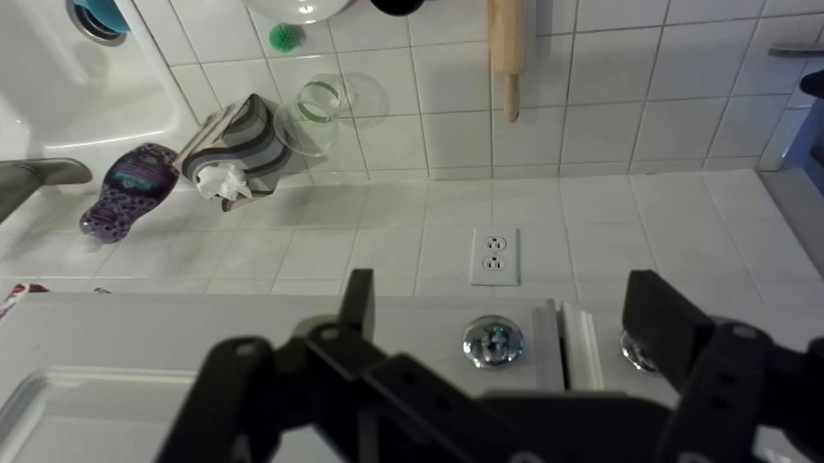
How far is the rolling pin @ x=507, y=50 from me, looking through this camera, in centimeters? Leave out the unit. 61
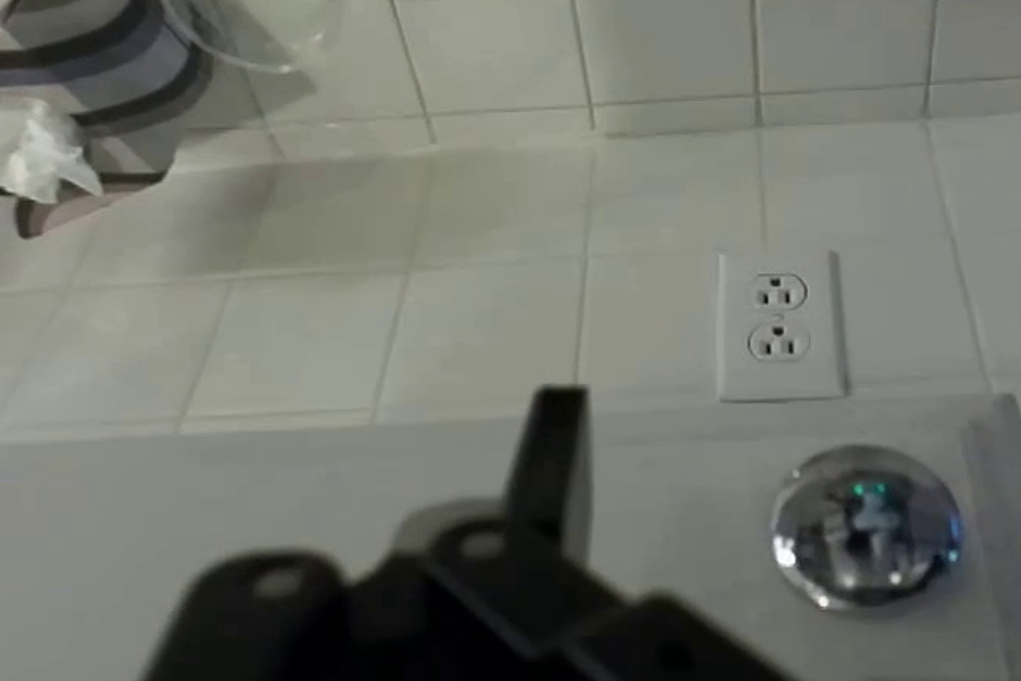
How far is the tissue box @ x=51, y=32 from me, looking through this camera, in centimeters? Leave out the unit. 62
